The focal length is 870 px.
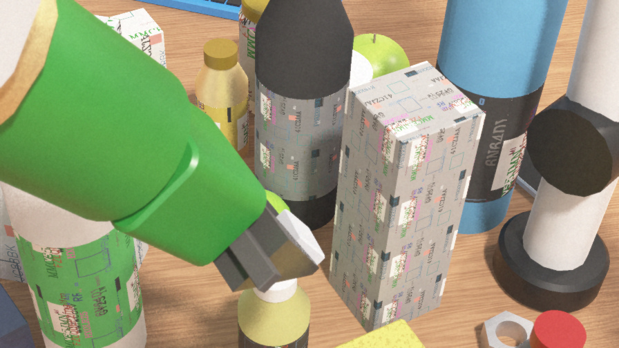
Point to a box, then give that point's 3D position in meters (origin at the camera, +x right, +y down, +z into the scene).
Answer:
[401, 192], at (0.061, 0.013, 0.577)

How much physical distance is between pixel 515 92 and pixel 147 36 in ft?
0.94

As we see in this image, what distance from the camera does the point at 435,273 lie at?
2.207ft

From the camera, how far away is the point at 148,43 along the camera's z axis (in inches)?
26.85

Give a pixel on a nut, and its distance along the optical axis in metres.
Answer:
(505, 328), 0.687 metres

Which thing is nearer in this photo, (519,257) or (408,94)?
(408,94)

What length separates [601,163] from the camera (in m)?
0.59

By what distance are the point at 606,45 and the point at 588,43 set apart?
0.01 metres

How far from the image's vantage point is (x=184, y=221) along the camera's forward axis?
34.1cm

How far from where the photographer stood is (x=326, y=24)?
2.073 feet

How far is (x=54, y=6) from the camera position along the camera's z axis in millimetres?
266

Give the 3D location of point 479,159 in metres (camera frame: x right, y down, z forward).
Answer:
(0.139, -0.012, 0.711)

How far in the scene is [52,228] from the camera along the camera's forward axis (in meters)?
0.53

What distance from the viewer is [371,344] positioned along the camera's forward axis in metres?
0.64

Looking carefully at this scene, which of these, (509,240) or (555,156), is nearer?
(555,156)

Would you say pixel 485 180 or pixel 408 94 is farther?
pixel 485 180

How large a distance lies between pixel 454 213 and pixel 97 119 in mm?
389

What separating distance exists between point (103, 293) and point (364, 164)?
198 mm

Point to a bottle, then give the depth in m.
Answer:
(274, 317), 0.582 m

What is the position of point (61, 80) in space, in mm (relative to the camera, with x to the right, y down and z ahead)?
(-78, -29, 271)
